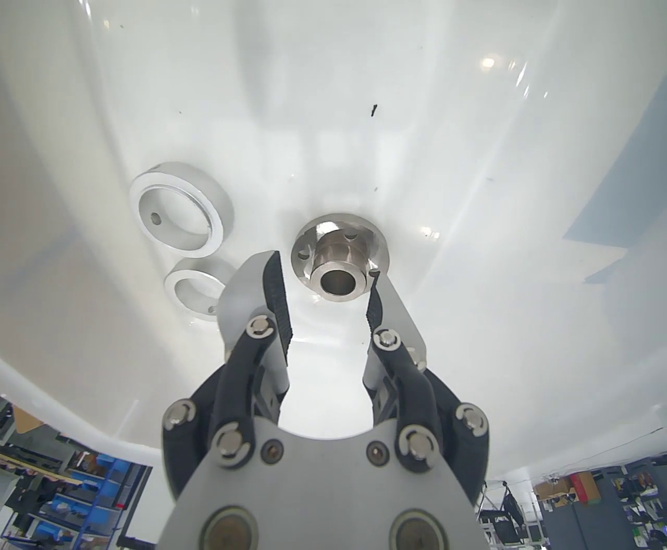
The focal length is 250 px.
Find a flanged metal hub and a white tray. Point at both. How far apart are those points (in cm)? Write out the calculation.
Flanged metal hub: pixel (341, 249), depth: about 12.4 cm
White tray: pixel (417, 130), depth: about 10.3 cm
Offset across the image: about 5.7 cm
Depth offset = 12.4 - 10.3 = 2.1 cm
Distance = sqrt(offset across the image^2 + depth offset^2) = sqrt(5.7^2 + 2.1^2) = 6.1 cm
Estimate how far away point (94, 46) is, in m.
0.088
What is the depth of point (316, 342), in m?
0.212
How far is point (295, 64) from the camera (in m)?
0.091
